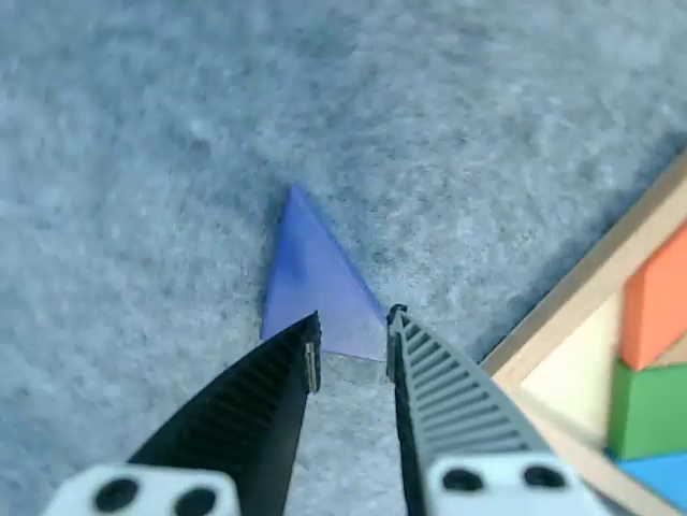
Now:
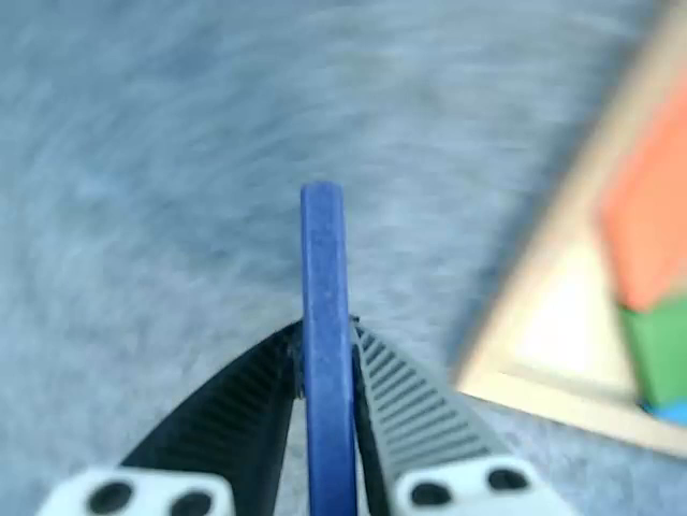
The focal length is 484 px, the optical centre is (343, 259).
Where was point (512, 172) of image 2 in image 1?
[565, 220]
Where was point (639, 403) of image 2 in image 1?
[605, 448]
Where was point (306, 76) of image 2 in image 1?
[423, 87]
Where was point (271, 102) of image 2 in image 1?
[385, 100]
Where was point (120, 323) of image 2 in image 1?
[173, 259]
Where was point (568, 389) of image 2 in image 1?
[554, 421]
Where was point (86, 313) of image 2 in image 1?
[144, 242]
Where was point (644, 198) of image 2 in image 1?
[667, 271]
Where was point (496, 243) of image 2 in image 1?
[532, 277]
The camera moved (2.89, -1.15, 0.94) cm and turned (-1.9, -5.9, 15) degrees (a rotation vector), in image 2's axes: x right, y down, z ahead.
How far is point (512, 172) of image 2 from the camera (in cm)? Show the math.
Match in image 1: (565, 220)
Lens distortion: small
With the camera's turn undone = (565, 220) rotated by (1.9, 5.9, -15) degrees = (608, 135)
Shift in x = 608 - 512 = 96 px
Pixels from centre = 608 - 343 = 265 px
Depth = (focal length * move right - pixels from centre * move ahead) / shift = (484 * 2.89 - 265 * 0.94) / 96 = (1398.76 - 249.1) / 96 = 1149.66 / 96 = 12.0 cm
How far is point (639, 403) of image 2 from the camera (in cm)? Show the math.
Match in image 1: (605, 448)
Lens distortion: small
With the camera's turn undone = (605, 448) rotated by (1.9, 5.9, -15) degrees = (711, 357)
Shift in x = 711 - 639 = 72 px
Pixels from centre = 711 - 343 = 368 px
Depth = (focal length * move right - pixels from centre * move ahead) / shift = (484 * 2.89 - 368 * 0.94) / 72 = (1398.76 - 345.92) / 72 = 1052.84 / 72 = 14.6 cm
